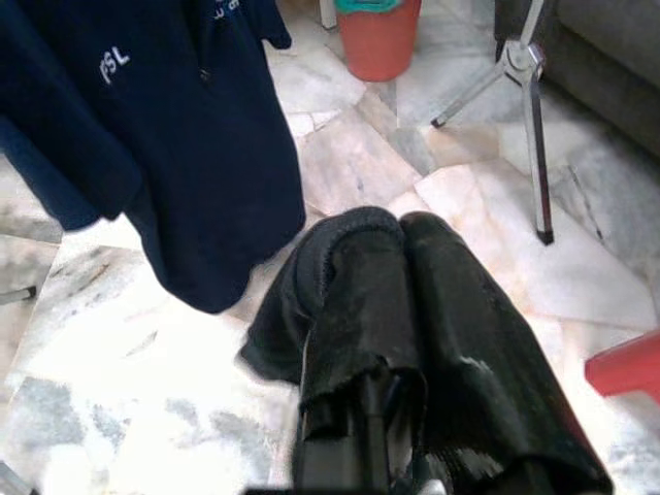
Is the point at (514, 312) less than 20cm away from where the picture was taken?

Yep

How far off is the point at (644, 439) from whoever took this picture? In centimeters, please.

The point at (644, 439) sits about 70.2cm away.

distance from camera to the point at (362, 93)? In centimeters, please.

Close to 123.6cm.

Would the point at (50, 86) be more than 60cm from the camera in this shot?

Nope

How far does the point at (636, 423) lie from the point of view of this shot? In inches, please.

28.2in or so.

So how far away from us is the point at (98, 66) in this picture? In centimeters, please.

About 34.8cm.

